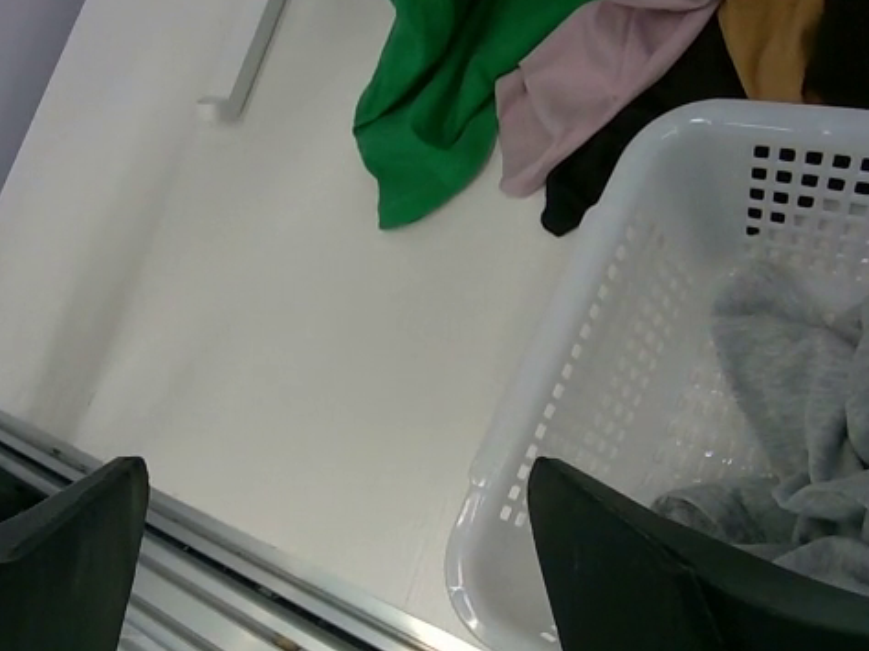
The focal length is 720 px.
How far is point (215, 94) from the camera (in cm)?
62.6
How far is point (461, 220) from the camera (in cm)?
49.2
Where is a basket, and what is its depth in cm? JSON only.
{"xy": [576, 323], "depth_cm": 33.1}
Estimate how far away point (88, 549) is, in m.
0.114
